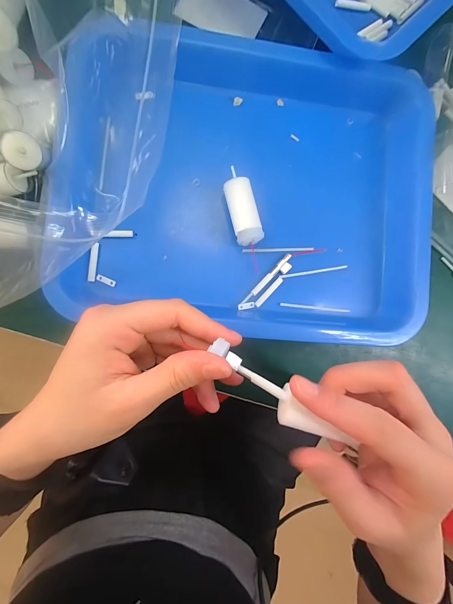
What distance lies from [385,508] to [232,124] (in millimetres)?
282

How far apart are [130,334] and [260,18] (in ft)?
0.98

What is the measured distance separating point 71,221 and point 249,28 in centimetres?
23.2

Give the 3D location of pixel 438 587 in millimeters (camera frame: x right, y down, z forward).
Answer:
(134, 180, 171)

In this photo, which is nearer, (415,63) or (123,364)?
(123,364)

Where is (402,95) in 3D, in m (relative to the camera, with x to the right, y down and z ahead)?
(0.143, -0.168, 0.221)

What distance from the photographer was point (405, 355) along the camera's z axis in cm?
23.7

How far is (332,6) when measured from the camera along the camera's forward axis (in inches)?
9.05

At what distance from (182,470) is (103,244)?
263mm

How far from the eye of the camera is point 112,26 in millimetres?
192

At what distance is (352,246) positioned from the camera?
0.764 ft

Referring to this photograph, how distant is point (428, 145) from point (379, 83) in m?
0.07

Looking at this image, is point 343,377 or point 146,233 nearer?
point 343,377

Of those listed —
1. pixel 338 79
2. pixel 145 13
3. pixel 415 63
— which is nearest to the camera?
pixel 145 13

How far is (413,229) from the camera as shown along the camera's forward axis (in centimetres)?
21.8

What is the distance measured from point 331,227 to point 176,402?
268mm

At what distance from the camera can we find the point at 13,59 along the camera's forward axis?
18.2 centimetres

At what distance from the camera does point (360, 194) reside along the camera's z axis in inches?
9.19

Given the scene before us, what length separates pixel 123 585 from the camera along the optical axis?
26.6cm

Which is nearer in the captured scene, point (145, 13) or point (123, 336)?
point (123, 336)

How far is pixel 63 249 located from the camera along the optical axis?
7.28 inches

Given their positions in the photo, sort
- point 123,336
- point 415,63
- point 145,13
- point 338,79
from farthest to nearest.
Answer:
point 415,63, point 338,79, point 145,13, point 123,336

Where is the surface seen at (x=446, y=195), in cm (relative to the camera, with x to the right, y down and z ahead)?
(20.0, -9.6, 24.6)
